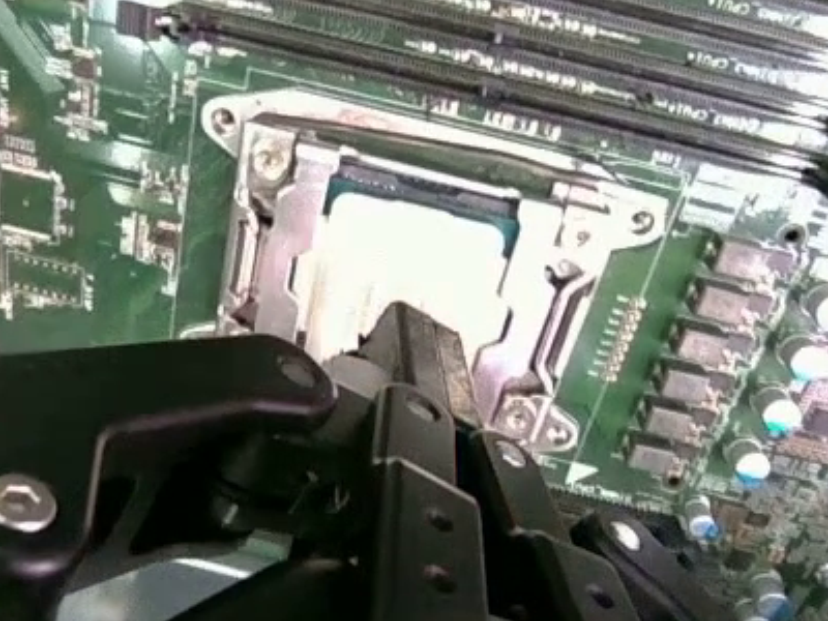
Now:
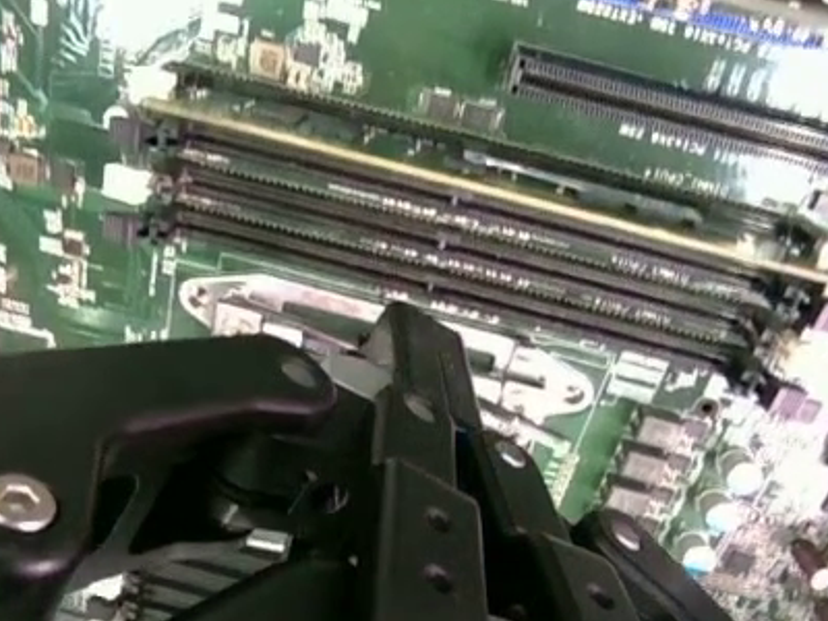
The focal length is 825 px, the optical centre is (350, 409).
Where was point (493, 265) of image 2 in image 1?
[556, 64]
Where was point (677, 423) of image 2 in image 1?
[759, 252]
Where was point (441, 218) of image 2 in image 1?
[497, 13]
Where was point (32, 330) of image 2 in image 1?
[38, 171]
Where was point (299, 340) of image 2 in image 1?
[336, 163]
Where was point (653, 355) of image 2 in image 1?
[734, 166]
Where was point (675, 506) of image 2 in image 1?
[753, 357]
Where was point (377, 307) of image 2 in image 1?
[424, 123]
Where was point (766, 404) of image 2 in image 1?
out of view
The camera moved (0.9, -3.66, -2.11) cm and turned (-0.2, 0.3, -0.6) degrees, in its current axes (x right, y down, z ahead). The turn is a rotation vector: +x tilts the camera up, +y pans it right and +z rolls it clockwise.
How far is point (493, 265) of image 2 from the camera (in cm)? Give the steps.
Match in image 1: (556, 64)
Lens distortion: small
Without the rotation = (556, 64) rotated by (0.2, -0.3, 0.6) degrees = (555, 63)
Shift in y = 63 − 265 = -202 px
Pixels from centre = 63 − 409 = -346 px
Depth = (focal length × move down − pixels from centre × move ahead) ÷ shift = (825 × (-3.66) − (-346) × (-2.11)) ÷ (-202) = (-3019.5 − 730.06) ÷ (-202) = -3749.56 ÷ (-202) = 18.6 cm
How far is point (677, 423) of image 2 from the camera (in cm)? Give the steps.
Match in image 1: (759, 252)
Lens distortion: small
Without the rotation = (759, 252) rotated by (0.2, -0.3, 0.6) degrees = (756, 254)
Shift in y = 254 − 423 = -169 px
Pixels from centre = 254 − 409 = -155 px
Depth = (focal length × move down − pixels from centre × move ahead) ÷ shift = (825 × (-3.66) − (-155) × (-2.11)) ÷ (-169) = (-3019.5 − 327.05) ÷ (-169) = -3346.55 ÷ (-169) = 19.8 cm
